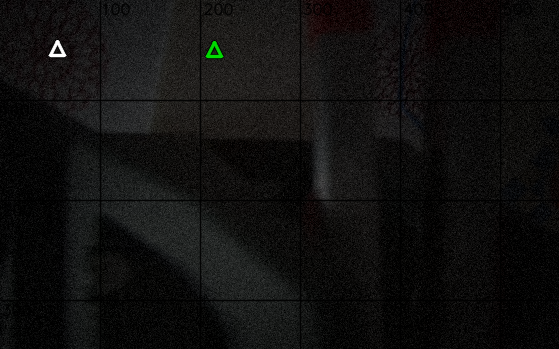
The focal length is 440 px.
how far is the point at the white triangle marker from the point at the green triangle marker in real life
~26.8 inches.

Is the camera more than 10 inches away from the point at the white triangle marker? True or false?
True.

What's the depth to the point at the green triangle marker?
~4.8 inches.

